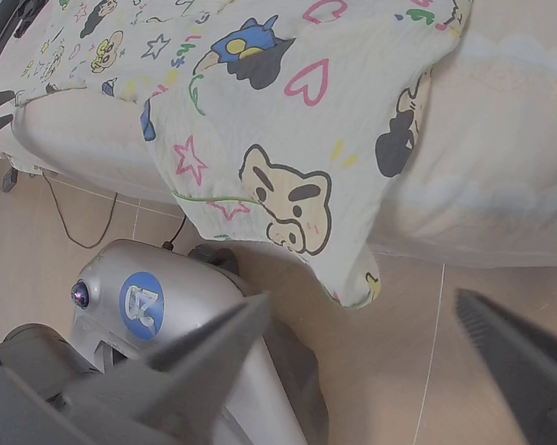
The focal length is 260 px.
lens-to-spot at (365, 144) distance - 9.1 cm
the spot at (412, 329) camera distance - 45.3 cm
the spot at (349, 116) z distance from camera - 9.3 cm
